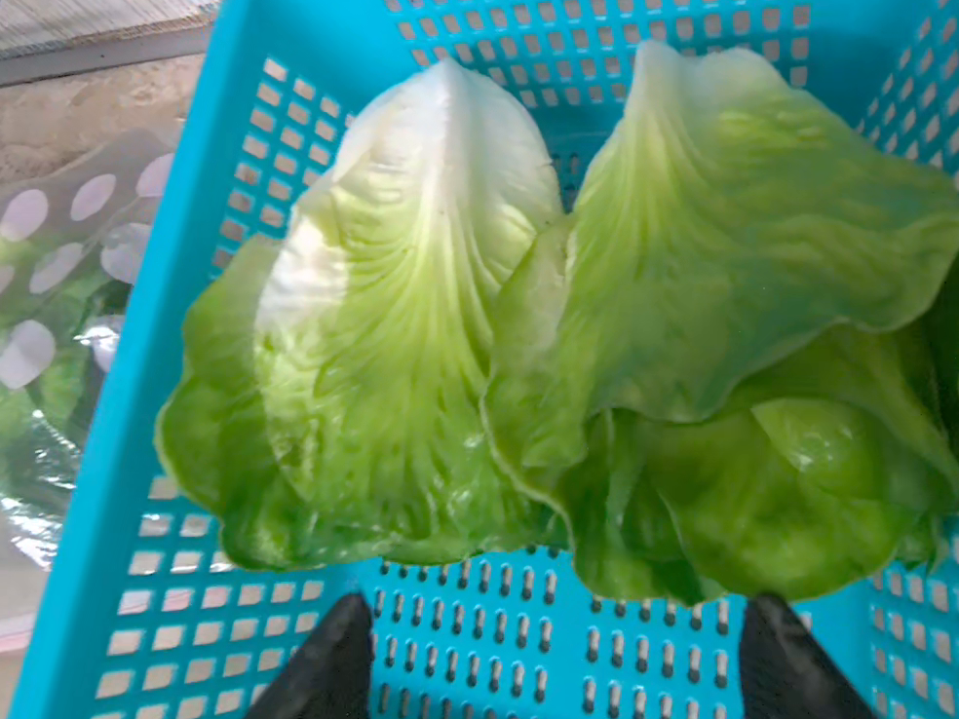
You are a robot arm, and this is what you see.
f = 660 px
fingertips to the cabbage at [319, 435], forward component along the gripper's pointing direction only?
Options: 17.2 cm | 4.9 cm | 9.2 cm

9.2 cm

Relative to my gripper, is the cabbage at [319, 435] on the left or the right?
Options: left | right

left

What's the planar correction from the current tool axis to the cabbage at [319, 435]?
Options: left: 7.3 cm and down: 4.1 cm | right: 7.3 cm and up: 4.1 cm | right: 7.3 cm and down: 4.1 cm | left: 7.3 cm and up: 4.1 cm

left: 7.3 cm and down: 4.1 cm

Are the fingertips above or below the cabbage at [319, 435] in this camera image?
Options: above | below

below

